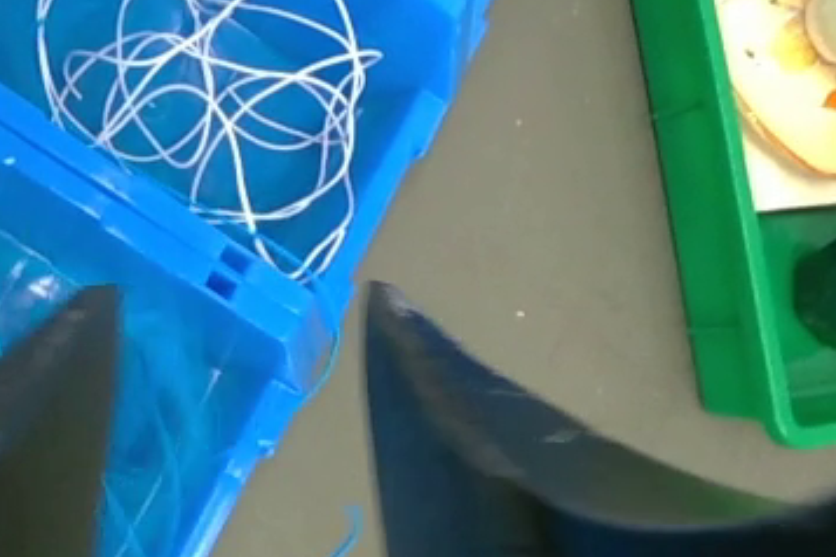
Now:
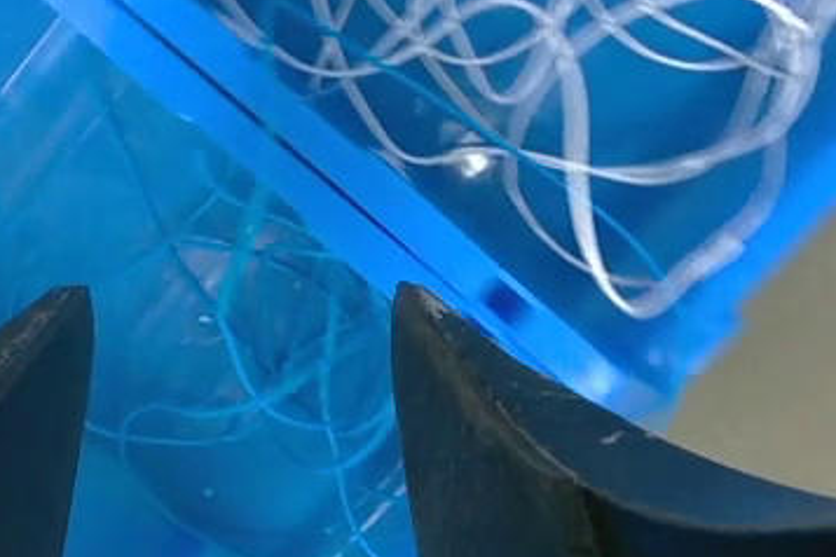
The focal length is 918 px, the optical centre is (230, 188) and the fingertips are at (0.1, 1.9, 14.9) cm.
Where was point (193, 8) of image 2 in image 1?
[7, 92]
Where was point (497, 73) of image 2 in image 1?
[178, 155]
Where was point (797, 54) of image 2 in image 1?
[345, 123]
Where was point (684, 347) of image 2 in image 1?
[329, 302]
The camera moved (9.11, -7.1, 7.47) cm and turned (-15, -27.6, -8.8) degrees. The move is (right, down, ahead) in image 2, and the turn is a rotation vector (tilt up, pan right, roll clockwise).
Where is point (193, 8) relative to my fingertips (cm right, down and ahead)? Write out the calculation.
Match in image 1: (7, 92)
Lens distortion: small
With the camera's turn undone = (7, 92) rotated by (15, 27.6, 8.8) degrees = (498, -169)
Shift in x = 498 - 193 = 305 px
Pixels from centre = 498 - 230 = 268 px
Depth = (focal length × move right - pixels from centre × move ahead) / shift = (918 × 9.11 - 268 × 7.47) / 305 = (8362.98 - 2001.96) / 305 = 6361.02 / 305 = 20.9 cm
Right of the camera = (x - centre x) × depth / focal length = (193 - 230) × 20.9 / 918 = -0.8 cm
Down from the camera = (y - centre y) × depth / focal length = (8 - 188) × 20.9 / 918 = -4.1 cm
Offset = (right, down, depth) - fingertips = (-0.8, -4.1, 20.9) - (0.1, 1.9, 14.9) = (-0.9, -6.0, 6.0) cm
Would closing now pinch that exact spot? no
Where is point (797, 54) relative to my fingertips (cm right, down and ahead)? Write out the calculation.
Match in image 1: (345, 123)
Lens distortion: small
With the camera's turn undone = (345, 123) rotated by (15, 27.6, 8.8) degrees = (927, -111)
Shift in y = -111 - 54 = -165 px
Pixels from centre = -111 - 188 = -299 px
Depth = (focal length × move down - pixels from centre × move ahead) / shift = (918 × (-7.1) - (-299) × 7.47) / (-165) = (-6517.8 - (-2233.53)) / (-165) = -4284.27 / (-165) = 26.0 cm
Right of the camera ≈ 16.3 cm
Down from the camera ≈ -3.8 cm
Offset = (right, down, depth) - fingertips = (16.3, -3.8, 26.0) - (0.1, 1.9, 14.9) = (16.2, -5.7, 11.1) cm
Would closing now pinch that exact spot? no
